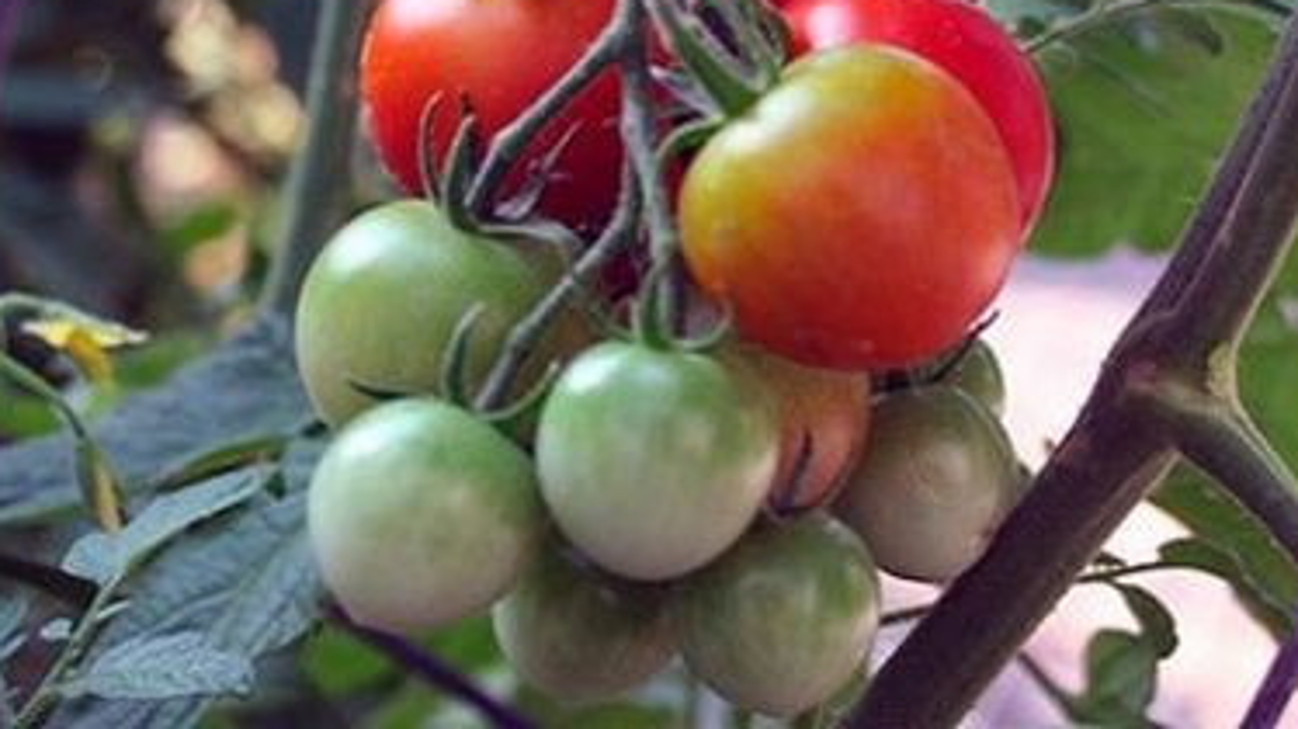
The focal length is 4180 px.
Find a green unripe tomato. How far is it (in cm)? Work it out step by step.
Location: (407, 307)
Endpoints: (296, 341), (543, 269)
Size in the image = sqrt((543 - 296)^2 + (341 - 269)^2) = 257 px
Actual size ≈ 2.4 cm
Depth = focal length * actual size / size in the image = 4180 * 2.4 / 257 = 39.0 cm
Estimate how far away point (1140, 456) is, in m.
0.41
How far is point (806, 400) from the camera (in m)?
0.39
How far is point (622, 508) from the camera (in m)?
0.36
